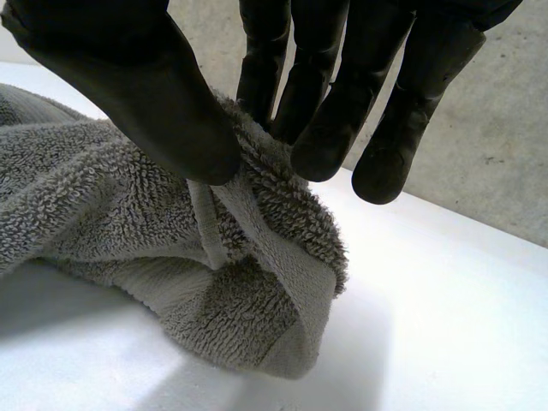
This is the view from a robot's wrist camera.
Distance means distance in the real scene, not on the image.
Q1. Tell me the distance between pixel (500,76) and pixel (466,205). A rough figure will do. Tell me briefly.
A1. Around 218mm.

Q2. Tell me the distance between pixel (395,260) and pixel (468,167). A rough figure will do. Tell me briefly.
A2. Around 313mm.

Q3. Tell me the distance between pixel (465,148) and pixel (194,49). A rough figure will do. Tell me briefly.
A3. Around 606mm.

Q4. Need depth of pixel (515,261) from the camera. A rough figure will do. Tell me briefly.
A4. Around 467mm.

